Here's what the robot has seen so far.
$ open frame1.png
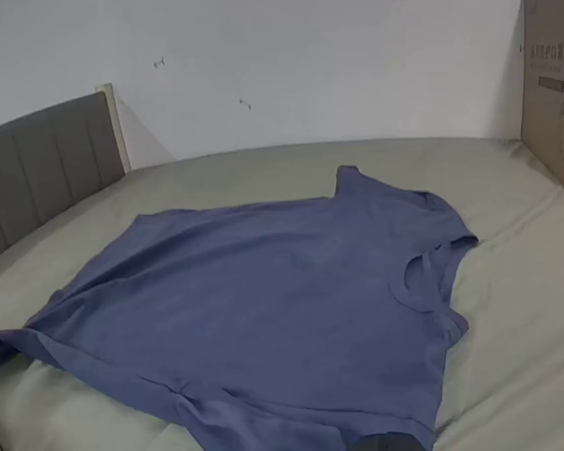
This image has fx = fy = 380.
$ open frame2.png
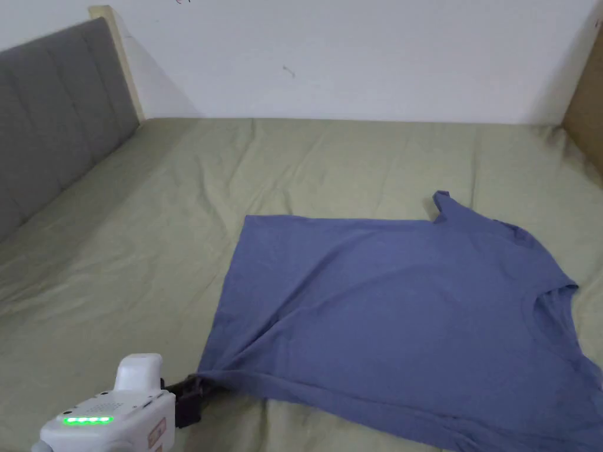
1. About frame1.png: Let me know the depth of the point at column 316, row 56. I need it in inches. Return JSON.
{"estimate_in": 47.0}
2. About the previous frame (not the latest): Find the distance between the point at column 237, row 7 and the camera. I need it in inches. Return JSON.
{"estimate_in": 47.6}
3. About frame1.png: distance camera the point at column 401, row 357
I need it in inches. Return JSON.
{"estimate_in": 12.2}
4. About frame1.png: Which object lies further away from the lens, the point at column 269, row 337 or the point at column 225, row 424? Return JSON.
{"estimate": "point at column 269, row 337"}
